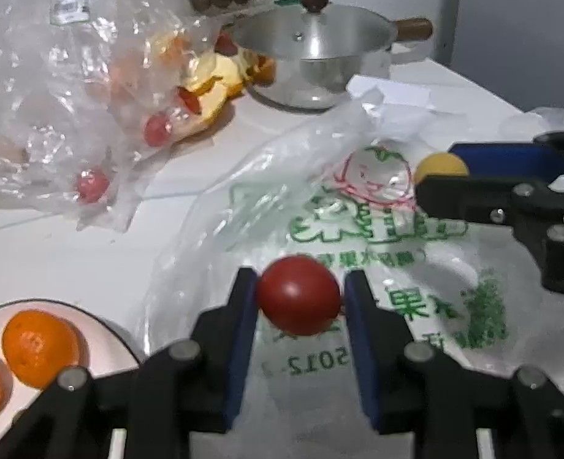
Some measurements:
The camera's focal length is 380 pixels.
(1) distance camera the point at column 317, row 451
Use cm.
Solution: ~16 cm.
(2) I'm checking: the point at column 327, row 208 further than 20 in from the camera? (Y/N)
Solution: N.
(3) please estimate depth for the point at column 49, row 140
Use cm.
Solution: ~23 cm.
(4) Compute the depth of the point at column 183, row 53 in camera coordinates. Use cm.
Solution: ~36 cm.
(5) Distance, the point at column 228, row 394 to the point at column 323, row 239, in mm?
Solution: ~176 mm.
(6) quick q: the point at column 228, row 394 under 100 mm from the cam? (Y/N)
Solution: Y.
